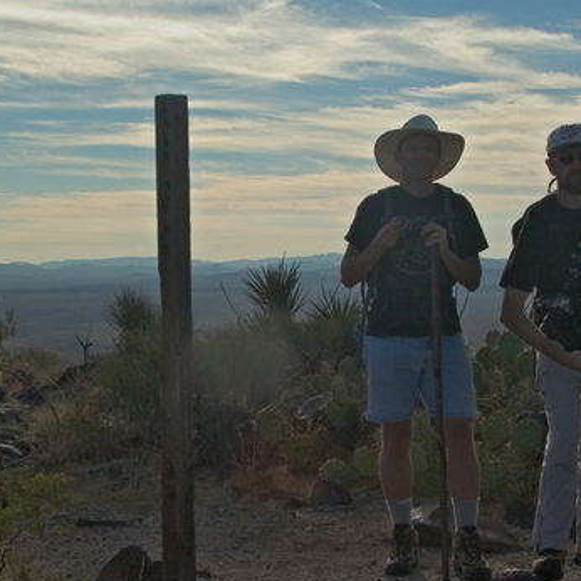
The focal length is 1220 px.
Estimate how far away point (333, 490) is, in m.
8.398
